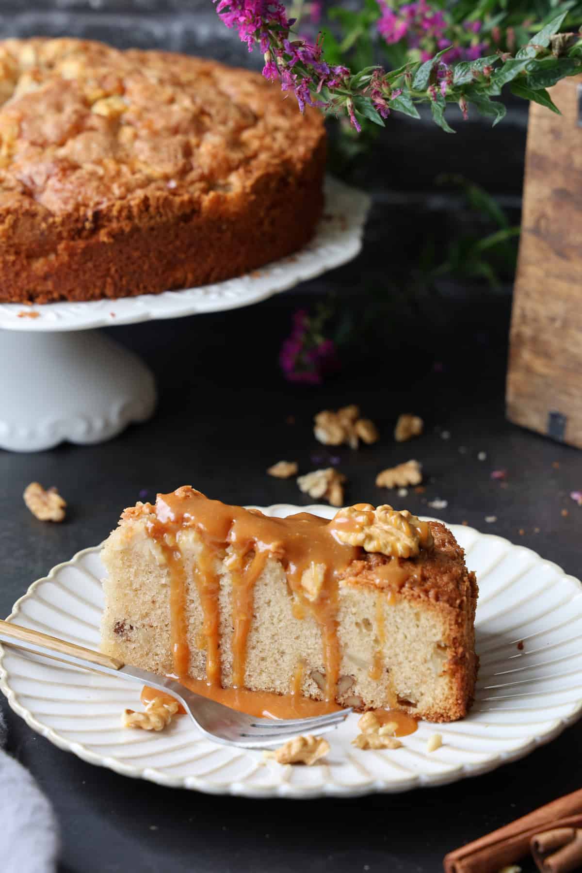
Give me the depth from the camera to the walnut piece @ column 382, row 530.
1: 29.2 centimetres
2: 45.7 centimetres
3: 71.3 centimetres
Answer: 2
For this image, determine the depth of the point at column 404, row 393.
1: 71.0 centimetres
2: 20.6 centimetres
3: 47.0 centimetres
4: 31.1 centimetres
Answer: 1
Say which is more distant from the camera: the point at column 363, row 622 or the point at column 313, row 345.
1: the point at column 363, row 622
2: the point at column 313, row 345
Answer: 2
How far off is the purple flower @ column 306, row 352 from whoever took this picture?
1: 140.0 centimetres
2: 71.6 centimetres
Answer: 2
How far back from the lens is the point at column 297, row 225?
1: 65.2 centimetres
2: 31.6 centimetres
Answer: 1
